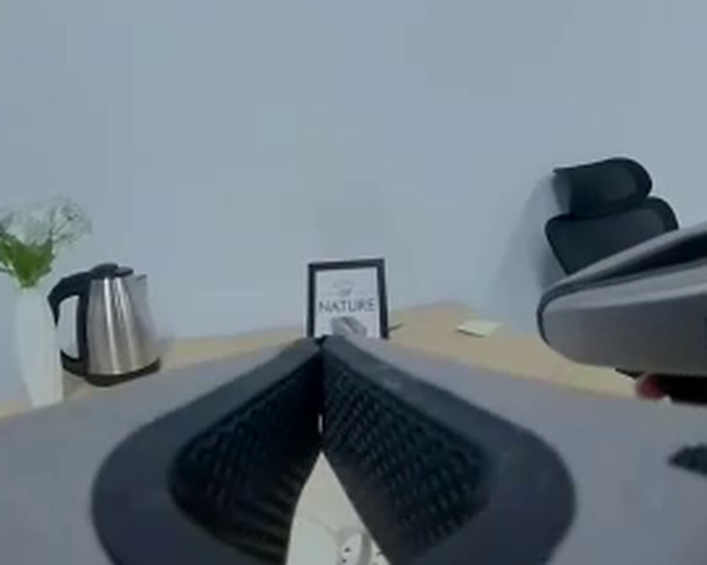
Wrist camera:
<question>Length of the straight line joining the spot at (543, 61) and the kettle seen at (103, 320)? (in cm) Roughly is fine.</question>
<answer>138 centimeters</answer>
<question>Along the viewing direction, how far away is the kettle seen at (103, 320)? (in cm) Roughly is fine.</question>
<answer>70 centimeters</answer>
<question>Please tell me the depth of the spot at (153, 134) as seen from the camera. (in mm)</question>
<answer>859 millimeters</answer>
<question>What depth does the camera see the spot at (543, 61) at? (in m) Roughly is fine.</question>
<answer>1.07 meters</answer>
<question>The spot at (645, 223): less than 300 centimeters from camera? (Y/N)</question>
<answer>Y</answer>
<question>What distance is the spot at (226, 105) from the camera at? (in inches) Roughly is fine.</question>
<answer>35 inches</answer>
